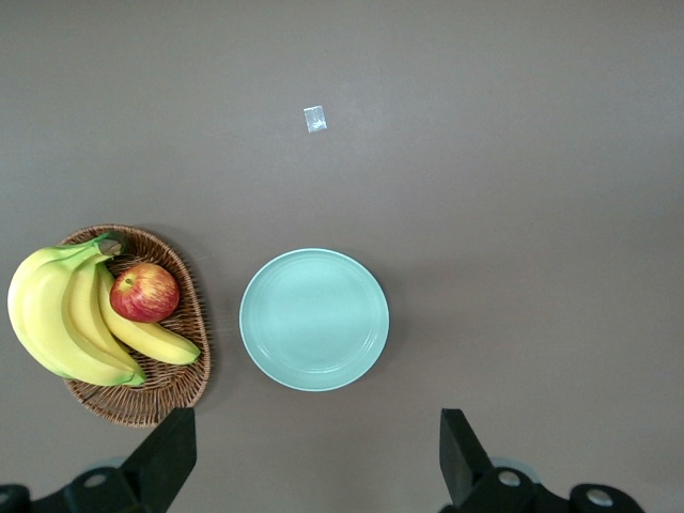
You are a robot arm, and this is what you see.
If only the right half of the picture were blacked out, would the red-yellow apple be mostly blacked out too?
no

Measuring sideways from the red-yellow apple, which edge of the frame, right or left, could a ruler reach in the shortest distance?
left

